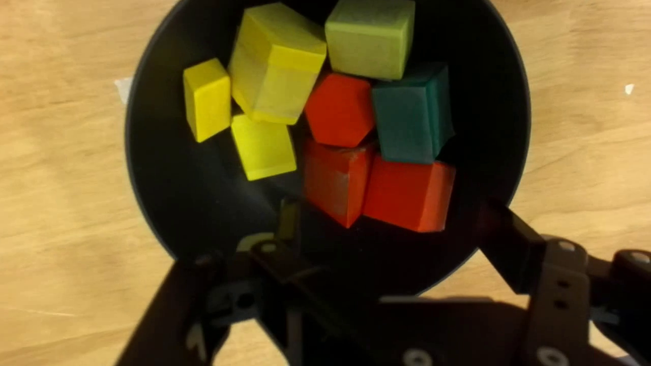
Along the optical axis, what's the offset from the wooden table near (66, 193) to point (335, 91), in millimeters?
That's about -42 mm.
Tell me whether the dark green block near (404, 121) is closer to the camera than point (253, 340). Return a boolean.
true
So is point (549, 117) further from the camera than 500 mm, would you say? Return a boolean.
false
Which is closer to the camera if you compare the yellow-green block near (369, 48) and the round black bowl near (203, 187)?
That would be the yellow-green block.
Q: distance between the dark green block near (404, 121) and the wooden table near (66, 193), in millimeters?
199 mm
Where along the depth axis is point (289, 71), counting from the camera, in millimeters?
155 mm, roughly.
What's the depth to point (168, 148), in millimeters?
I'd say 173 mm.
